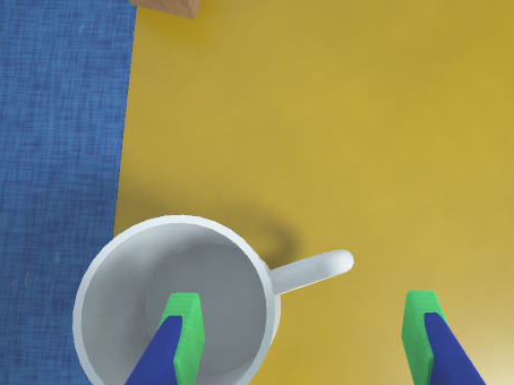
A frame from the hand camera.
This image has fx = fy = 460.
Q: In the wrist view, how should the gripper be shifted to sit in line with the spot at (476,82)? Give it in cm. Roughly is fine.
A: 10 cm right / 4 cm up
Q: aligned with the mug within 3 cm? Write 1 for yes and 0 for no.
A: 0
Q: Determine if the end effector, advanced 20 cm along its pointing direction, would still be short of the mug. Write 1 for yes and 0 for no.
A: 0
